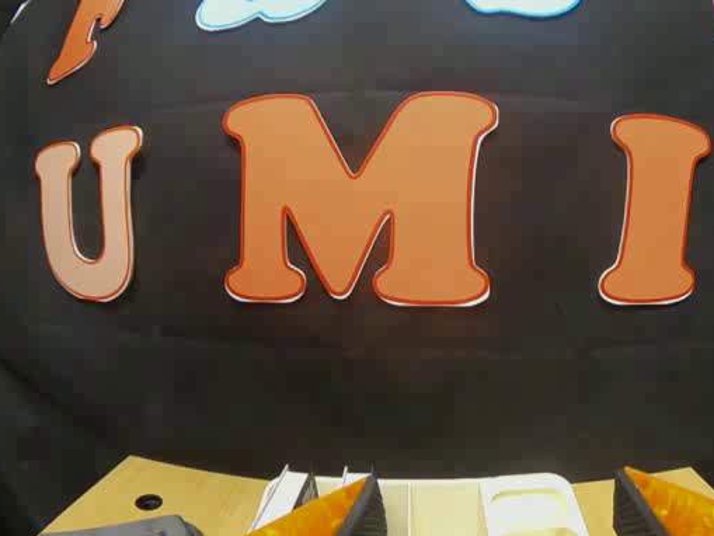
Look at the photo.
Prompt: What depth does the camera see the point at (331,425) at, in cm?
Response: roughly 66.1 centimetres

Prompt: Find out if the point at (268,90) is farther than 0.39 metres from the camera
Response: yep

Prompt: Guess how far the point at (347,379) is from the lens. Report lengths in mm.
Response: roughly 628 millimetres

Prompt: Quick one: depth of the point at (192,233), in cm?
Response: roughly 61.1 centimetres

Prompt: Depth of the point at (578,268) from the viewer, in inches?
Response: roughly 21.4 inches

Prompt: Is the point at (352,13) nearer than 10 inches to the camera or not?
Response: nope

